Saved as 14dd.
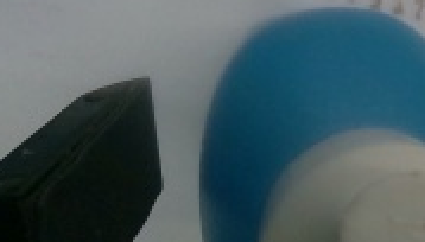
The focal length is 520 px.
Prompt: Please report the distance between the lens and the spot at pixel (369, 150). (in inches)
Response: 2.4

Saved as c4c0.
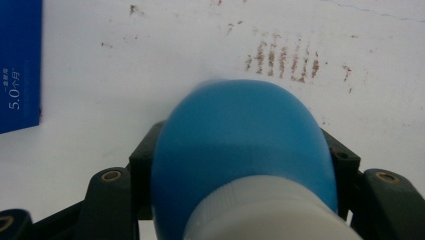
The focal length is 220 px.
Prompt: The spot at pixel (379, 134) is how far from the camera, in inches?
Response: 9.0

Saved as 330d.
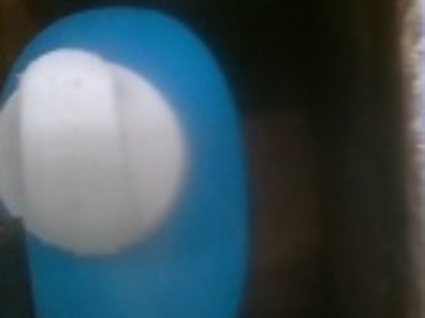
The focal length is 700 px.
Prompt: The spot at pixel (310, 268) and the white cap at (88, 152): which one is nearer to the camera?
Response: white cap at (88, 152)

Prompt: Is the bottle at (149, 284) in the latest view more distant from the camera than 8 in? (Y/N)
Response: N

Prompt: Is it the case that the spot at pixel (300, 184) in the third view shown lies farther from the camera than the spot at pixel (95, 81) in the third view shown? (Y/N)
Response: Y

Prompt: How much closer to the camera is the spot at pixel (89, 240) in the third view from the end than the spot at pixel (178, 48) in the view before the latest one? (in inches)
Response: 4.8

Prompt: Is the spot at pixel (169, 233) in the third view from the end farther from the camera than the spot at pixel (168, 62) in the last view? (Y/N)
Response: Y

